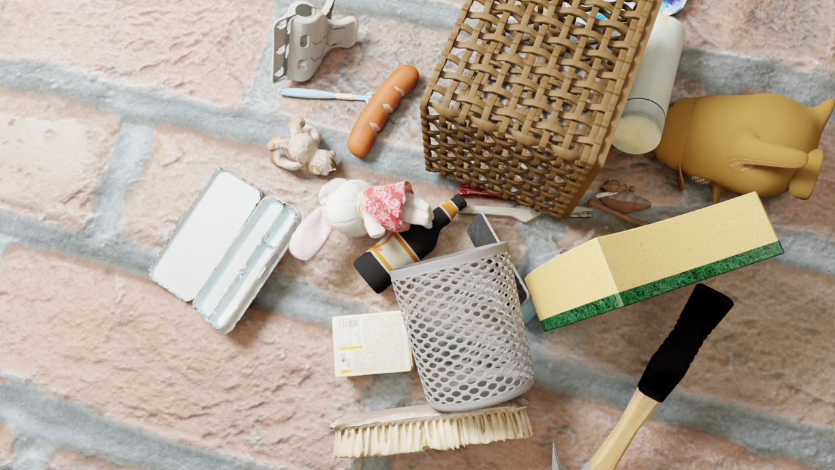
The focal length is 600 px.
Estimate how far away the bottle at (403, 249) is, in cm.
85.6
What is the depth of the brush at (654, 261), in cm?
72.9
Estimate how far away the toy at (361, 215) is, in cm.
82.7
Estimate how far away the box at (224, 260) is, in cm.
88.7
